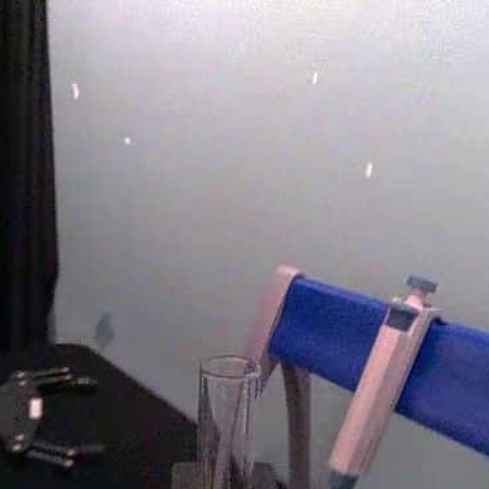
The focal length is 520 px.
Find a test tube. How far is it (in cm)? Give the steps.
Position in the image: (226, 464)
Edges: (196, 467), (250, 470)
Span in pixels = √((250 − 196)² + (470 − 467)²) = 54 px
Actual span ≈ 1.4 cm
Depth = focal length × actual span ÷ span in pixels = 520 × 1.4 ÷ 54 = 13.5 cm
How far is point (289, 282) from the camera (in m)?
0.425
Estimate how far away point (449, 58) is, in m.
0.412
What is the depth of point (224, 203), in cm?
64.0
